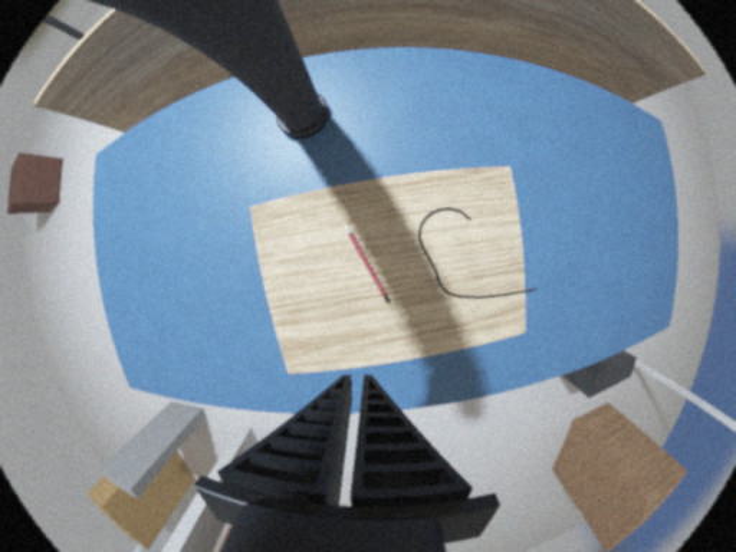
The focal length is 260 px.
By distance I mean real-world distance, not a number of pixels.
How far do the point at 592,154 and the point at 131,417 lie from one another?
3.076 meters

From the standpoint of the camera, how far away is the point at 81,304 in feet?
3.755

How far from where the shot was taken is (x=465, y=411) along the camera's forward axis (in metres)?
1.167

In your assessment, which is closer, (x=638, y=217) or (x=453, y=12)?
(x=453, y=12)

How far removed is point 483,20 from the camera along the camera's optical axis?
31.3 cm

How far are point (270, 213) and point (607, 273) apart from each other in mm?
709

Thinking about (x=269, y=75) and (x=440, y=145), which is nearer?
(x=269, y=75)

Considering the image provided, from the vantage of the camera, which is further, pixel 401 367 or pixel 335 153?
pixel 401 367

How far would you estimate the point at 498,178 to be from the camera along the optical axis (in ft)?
1.253

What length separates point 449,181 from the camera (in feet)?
1.266

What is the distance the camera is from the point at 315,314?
0.425 m

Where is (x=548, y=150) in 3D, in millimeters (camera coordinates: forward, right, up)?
(369, 348, 242)

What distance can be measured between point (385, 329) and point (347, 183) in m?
0.249

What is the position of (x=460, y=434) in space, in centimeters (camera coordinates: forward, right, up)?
(119.5, 52.3, -89.6)

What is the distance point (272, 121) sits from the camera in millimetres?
374

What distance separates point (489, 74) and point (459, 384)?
0.607 metres

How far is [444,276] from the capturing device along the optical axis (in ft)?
1.347
